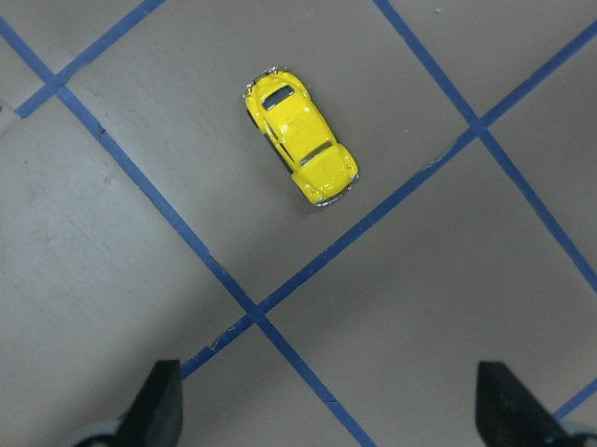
The Euclidean distance from the gripper fingertips to the car is 218 millimeters.
